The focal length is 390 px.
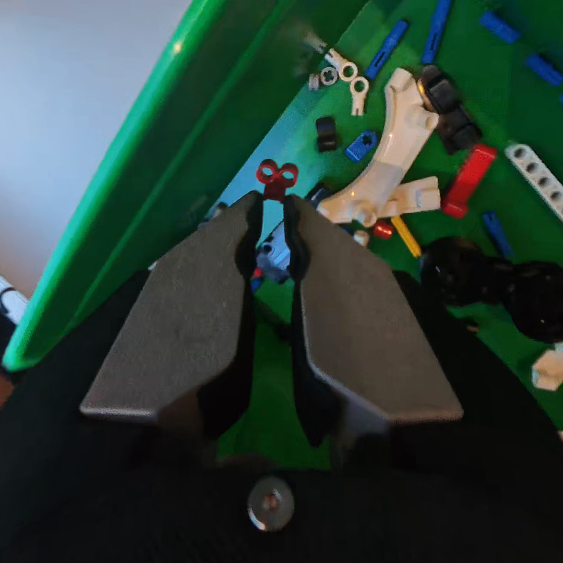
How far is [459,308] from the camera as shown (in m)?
0.199

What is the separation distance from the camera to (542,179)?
16.2 centimetres

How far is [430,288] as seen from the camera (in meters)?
0.185

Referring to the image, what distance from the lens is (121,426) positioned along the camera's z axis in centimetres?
6.6

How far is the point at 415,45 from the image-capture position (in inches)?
5.89

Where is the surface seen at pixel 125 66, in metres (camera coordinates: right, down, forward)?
(-0.080, -0.110, 0.182)

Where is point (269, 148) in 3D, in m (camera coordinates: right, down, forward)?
(-0.006, -0.068, 0.184)

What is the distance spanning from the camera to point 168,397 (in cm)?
6.9

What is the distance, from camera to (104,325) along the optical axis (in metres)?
0.082

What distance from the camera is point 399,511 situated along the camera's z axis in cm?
5.3

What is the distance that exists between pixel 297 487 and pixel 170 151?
0.315 feet

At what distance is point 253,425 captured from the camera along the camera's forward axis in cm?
19.2

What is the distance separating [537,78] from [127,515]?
0.188 meters

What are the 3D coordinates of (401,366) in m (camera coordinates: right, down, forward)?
(0.022, 0.015, 0.075)
